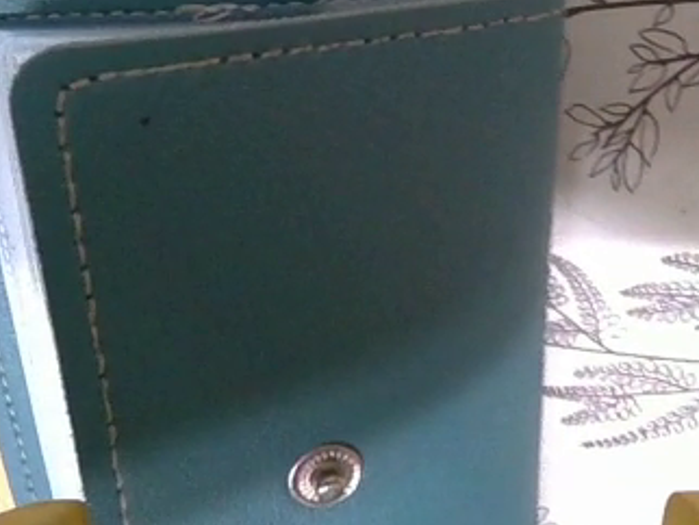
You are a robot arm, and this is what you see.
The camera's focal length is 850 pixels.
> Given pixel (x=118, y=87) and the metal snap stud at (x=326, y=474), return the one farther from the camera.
The metal snap stud at (x=326, y=474)
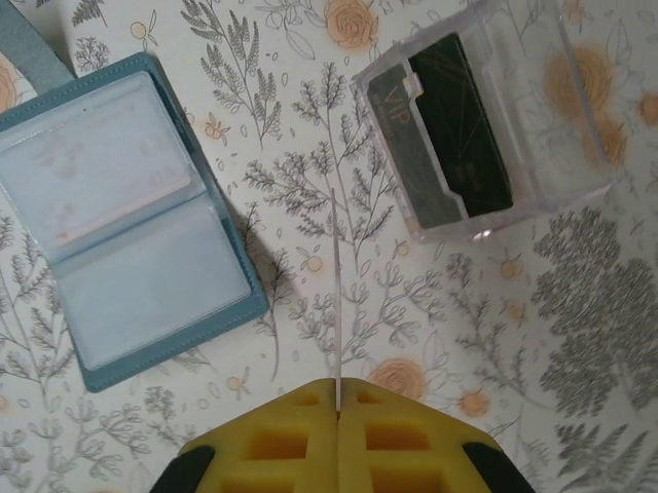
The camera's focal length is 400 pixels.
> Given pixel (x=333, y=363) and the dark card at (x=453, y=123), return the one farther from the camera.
Pixel (x=333, y=363)
